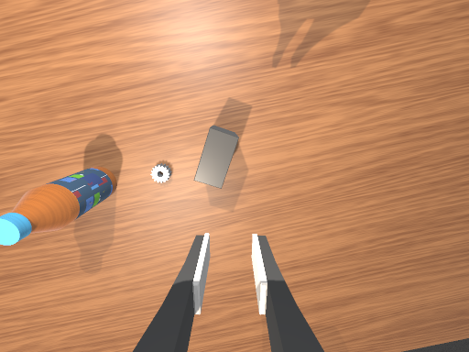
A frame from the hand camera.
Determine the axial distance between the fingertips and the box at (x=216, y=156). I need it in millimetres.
Approximately 176 mm.
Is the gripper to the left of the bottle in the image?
No.
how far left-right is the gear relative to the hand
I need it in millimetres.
Left 124 mm.
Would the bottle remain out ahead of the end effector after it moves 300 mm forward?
No.
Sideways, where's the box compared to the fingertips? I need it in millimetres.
Left 20 mm.
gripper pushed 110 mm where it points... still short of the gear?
Yes.
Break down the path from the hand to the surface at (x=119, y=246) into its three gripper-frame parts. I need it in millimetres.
Left 221 mm, then down 185 mm, then forward 262 mm.
